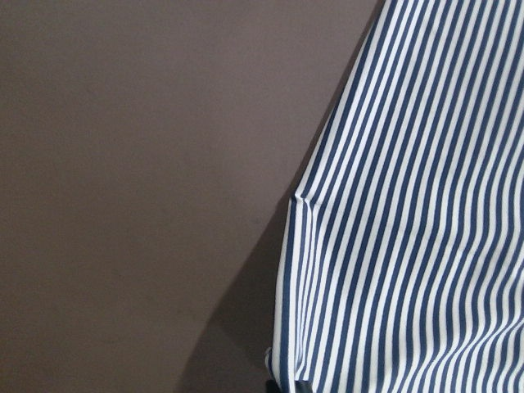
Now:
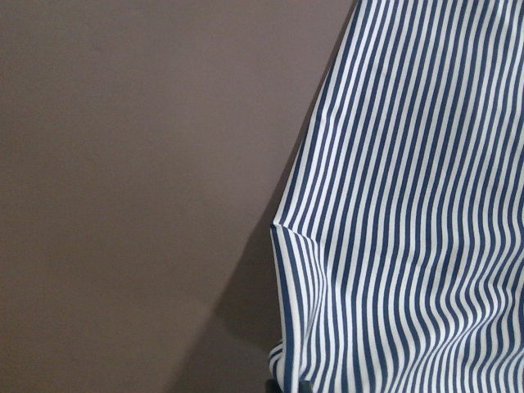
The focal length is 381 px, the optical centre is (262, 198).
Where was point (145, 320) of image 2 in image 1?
[133, 270]
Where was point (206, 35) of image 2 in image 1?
out of view
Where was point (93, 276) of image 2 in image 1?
[81, 214]
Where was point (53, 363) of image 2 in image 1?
[27, 306]
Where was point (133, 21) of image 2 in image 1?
out of view
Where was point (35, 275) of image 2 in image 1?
[17, 206]
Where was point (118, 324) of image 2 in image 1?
[103, 271]
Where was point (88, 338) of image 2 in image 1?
[67, 283]
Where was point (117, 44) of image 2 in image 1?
out of view
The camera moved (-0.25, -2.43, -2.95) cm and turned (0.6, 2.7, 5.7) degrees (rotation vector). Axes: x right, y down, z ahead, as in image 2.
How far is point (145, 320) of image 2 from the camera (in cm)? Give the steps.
Same point in image 1: (133, 270)
Lens distortion: small
Corrected for the turn = (133, 270) rotated by (-0.6, -2.7, -5.7) degrees = (121, 289)
Disparity in y = 289 - 320 = -31 px
Pixels from centre = 289 - 198 = 91 px
Depth = (focal length * move down - pixels from centre * move ahead) / disparity = (381 * (-2.43) - 91 * (-2.95)) / (-31) = (-925.83 - (-268.45)) / (-31) = -657.38 / (-31) = 21.2 cm
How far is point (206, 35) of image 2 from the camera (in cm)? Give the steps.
Same point in image 1: out of view, so can't triangulate
Estimated depth ~ 23.1 cm
